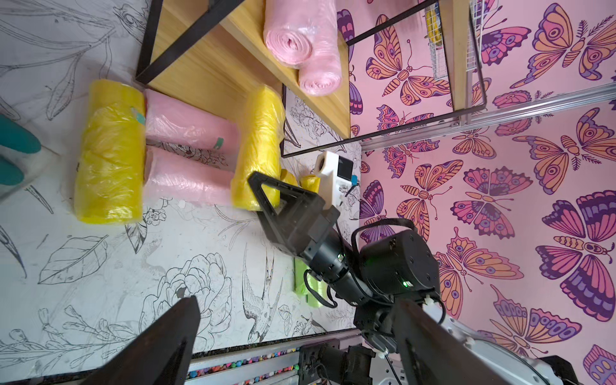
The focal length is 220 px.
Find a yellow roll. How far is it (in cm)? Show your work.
Position in the image: (110, 171)
Edges: (107, 223), (113, 81)
Span in pixels = √((113 - 107)² + (223 - 81)²) = 142 px
Actual span ≈ 13.8 cm
Depth = focal length · actual span / span in pixels = 220 · 13.8 / 142 = 21.4 cm
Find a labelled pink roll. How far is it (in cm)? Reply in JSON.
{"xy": [178, 123], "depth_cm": 27.9}
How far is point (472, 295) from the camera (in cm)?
66.7
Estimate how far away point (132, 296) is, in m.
0.256
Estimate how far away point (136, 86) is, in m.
0.281
